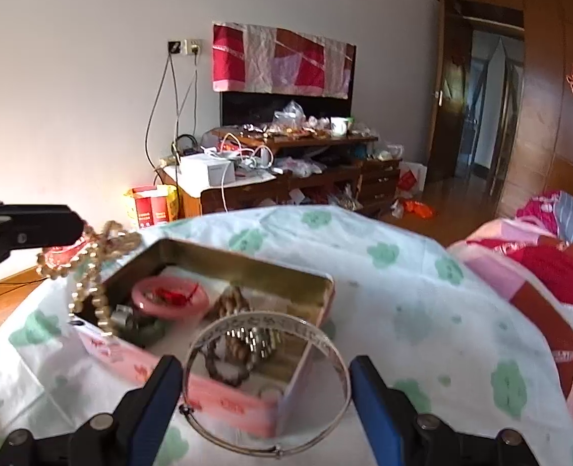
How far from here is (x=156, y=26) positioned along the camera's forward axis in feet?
3.75

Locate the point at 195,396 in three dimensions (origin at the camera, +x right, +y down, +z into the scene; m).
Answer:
(-0.061, 0.109, 0.182)

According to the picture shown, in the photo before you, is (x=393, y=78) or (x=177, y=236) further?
(x=393, y=78)

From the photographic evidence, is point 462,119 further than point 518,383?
Yes

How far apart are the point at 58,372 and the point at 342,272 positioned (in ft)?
1.06

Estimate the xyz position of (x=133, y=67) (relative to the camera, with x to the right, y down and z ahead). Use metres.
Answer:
(-0.682, -0.809, 1.172)

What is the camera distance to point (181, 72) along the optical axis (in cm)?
131.8

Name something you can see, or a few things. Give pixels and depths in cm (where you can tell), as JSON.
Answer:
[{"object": "tin", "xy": [231, 404], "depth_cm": 17.0}, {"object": "necklace", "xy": [95, 280]}, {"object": "silver bangle", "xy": [337, 356]}, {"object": "pink bangle", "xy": [171, 298]}, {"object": "cluttered wooden cabinet", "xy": [272, 174], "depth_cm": 131.2}]

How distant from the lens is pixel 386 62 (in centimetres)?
208.6

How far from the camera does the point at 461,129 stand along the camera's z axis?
3239 mm

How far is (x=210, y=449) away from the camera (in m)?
0.17

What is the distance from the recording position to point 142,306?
250mm

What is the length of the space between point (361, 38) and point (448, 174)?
220.1cm

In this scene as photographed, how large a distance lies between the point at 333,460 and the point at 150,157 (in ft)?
4.99

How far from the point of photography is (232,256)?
31.1cm

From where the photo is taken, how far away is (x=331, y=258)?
391 millimetres

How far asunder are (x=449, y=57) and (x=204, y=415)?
3506 mm

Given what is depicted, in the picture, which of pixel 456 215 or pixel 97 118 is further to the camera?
pixel 456 215
